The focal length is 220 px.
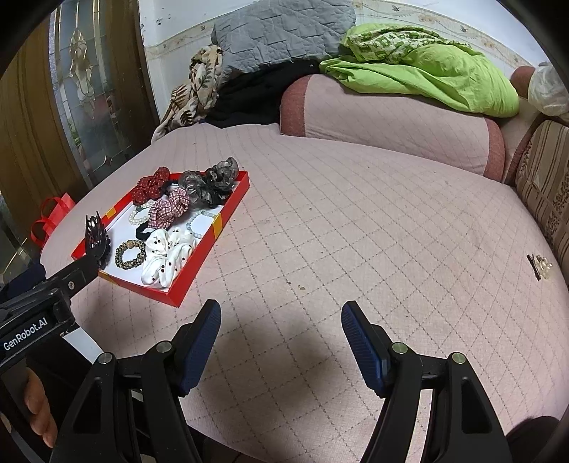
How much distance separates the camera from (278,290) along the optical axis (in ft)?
0.773

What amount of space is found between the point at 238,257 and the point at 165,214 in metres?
0.126

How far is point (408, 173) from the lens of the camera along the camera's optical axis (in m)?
0.420

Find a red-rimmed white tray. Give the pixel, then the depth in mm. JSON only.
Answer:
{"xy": [188, 271], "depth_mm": 232}

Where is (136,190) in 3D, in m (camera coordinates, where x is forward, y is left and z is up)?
(0.377, 0.303, 0.116)

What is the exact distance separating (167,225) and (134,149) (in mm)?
1062

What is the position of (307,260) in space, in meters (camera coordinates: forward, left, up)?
(0.266, -0.032, -0.017)

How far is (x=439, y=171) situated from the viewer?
0.438 m

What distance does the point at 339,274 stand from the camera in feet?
0.813

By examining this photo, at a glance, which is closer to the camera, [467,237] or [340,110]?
[467,237]

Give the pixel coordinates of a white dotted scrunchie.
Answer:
(164, 256)

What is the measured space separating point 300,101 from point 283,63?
21.8 cm

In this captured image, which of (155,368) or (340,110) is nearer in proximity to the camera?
(155,368)

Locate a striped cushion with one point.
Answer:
(544, 199)

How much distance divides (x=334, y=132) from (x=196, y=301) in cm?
61.2

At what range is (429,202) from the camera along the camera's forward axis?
343 millimetres

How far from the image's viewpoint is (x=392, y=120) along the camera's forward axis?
50.3 cm

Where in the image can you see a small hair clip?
(539, 265)

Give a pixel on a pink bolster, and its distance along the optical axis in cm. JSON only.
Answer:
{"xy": [391, 118], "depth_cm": 50.1}

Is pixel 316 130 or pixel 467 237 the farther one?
pixel 316 130

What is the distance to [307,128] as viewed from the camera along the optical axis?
2.032 feet

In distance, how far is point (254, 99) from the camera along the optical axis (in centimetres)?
65.1
